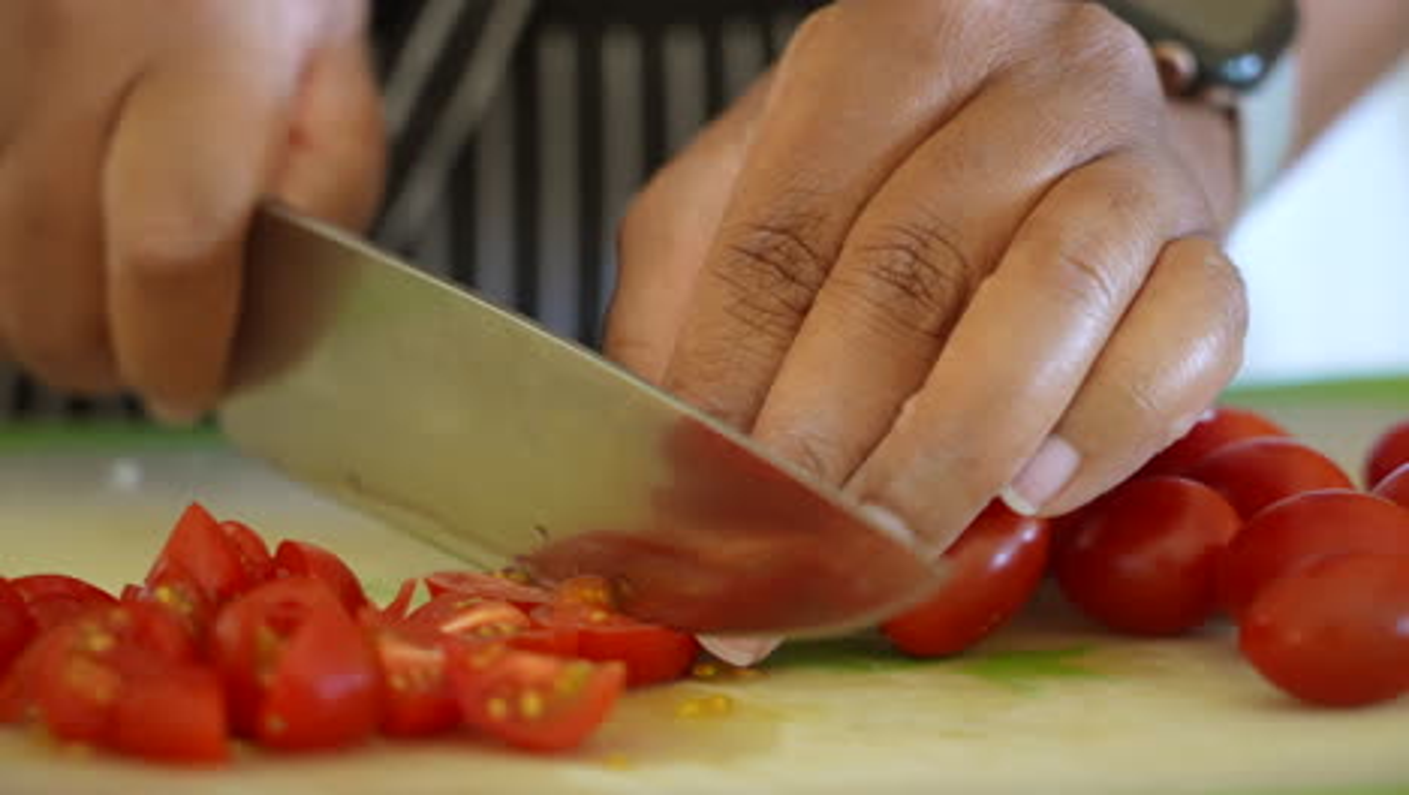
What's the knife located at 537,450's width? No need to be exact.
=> It's about 4 centimeters across.
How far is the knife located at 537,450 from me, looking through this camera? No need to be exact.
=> The camera is 48 centimeters from the knife located at 537,450.
